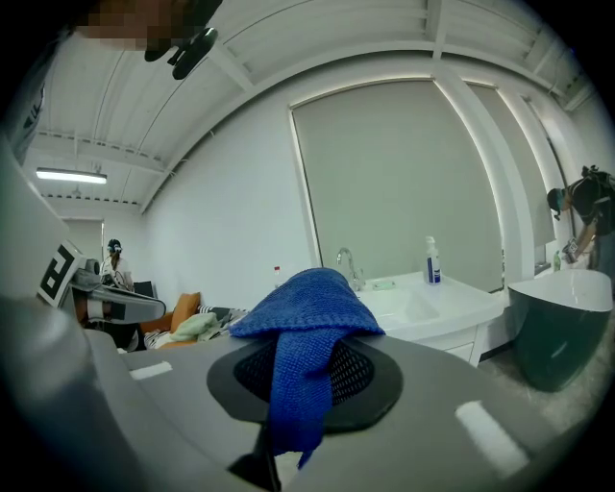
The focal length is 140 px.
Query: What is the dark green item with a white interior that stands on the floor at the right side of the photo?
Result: It appears to be a freestanding bathtub.
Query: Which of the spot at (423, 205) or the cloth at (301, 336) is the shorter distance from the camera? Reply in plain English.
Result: The cloth at (301, 336), it seems.
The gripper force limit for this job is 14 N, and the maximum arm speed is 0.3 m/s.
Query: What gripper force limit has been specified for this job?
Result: 14 N
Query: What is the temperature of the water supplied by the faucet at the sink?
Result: The water temperature cannot be determined from the photo.
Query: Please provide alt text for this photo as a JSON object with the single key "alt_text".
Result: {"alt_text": "Fisheye view of a bright white room with a sink, a soap bottle, covered windows and people working in the background."}
